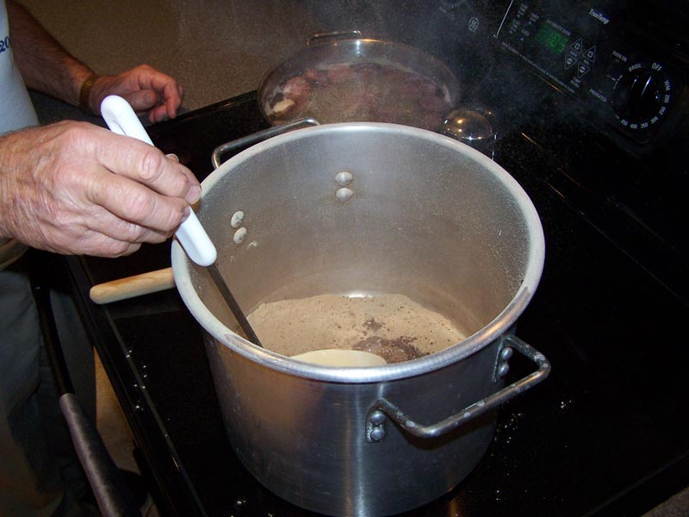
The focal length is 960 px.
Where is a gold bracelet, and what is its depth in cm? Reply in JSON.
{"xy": [87, 93], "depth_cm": 121.5}
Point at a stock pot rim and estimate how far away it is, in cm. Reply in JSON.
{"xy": [394, 368], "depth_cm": 68.2}
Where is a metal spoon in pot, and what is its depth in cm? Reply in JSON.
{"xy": [192, 224], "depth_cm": 76.3}
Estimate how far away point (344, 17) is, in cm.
121.9
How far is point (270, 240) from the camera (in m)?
0.930
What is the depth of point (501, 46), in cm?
98.5
